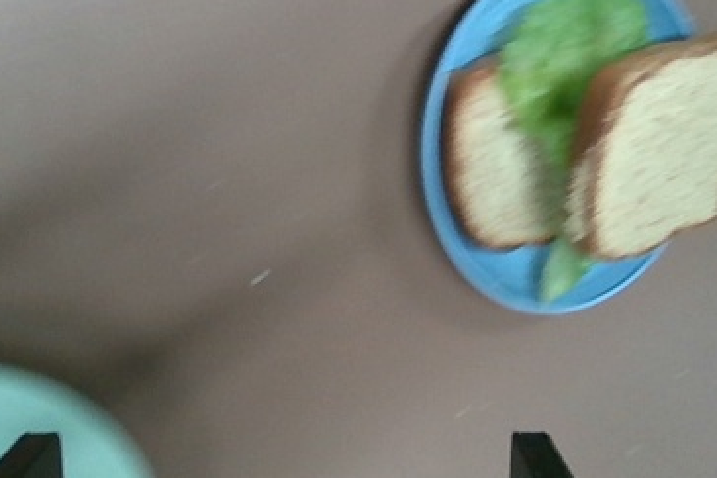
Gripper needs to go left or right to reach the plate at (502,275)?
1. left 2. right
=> 2
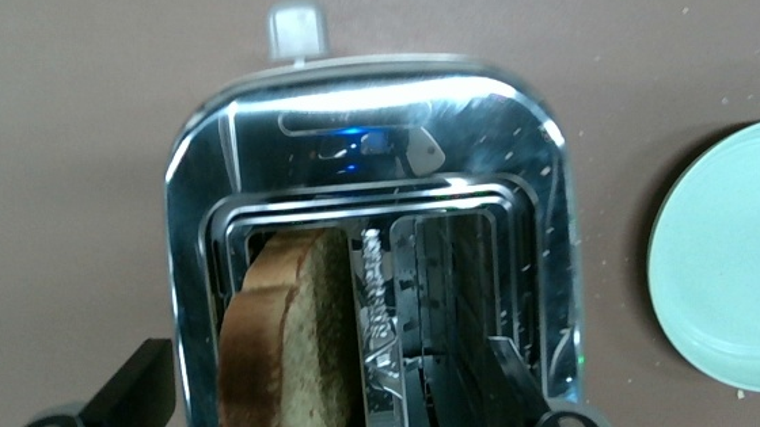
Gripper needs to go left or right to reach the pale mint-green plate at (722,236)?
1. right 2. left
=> 1
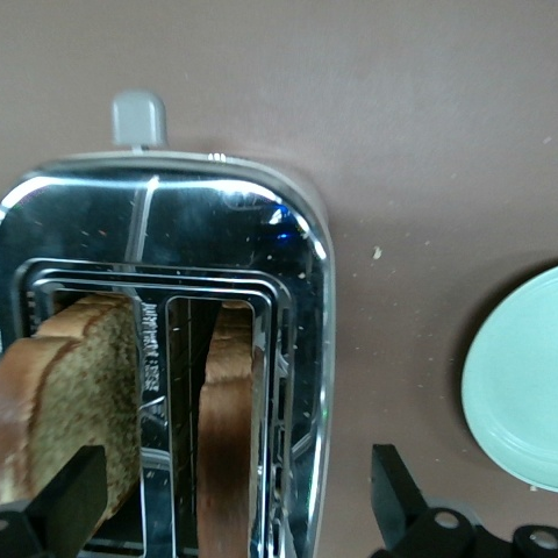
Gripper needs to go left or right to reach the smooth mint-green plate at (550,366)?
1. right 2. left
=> 1
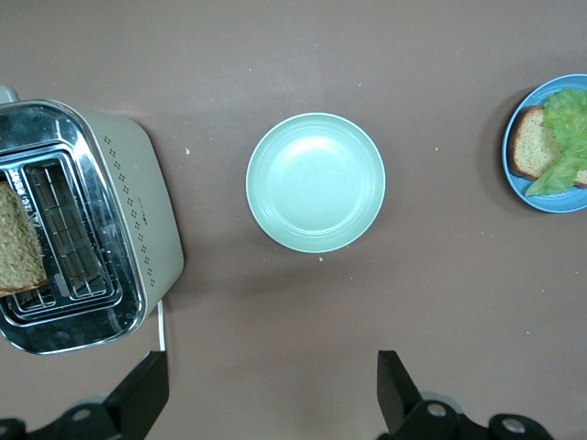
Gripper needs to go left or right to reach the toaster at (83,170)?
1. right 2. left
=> 2
